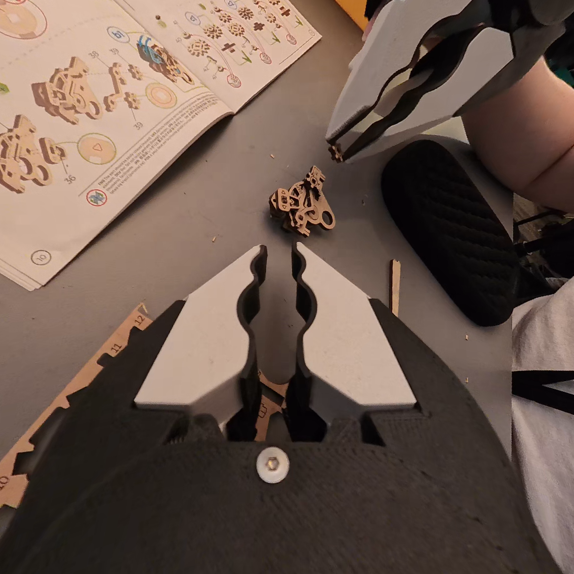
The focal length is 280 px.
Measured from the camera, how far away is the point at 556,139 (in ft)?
0.970

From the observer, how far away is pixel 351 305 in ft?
0.306

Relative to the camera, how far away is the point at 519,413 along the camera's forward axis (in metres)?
0.261

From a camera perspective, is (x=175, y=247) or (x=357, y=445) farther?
(x=175, y=247)

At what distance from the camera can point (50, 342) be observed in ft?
0.356

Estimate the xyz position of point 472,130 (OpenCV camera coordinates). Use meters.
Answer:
(0.215, -0.183, 0.318)

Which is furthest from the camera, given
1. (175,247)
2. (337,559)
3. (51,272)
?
(175,247)

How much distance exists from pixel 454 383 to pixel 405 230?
191 mm

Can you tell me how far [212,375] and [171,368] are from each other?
0.44 inches

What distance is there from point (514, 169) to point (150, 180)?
402 millimetres

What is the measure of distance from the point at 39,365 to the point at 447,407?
0.137 metres

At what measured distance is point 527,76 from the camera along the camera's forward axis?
261 millimetres

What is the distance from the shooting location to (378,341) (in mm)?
81

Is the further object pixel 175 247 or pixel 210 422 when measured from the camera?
pixel 175 247

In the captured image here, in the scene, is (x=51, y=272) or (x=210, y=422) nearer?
(x=210, y=422)

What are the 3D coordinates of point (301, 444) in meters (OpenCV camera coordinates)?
(0.003, 0.030, 0.055)

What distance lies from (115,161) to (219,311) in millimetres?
96

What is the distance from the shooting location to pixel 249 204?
169 millimetres

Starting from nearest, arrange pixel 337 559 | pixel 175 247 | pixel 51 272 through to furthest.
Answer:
1. pixel 337 559
2. pixel 51 272
3. pixel 175 247

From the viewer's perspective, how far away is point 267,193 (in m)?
0.178

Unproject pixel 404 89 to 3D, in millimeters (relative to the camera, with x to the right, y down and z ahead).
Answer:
(76, -129, 175)

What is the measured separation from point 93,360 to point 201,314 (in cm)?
5.6

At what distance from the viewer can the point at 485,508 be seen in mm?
51
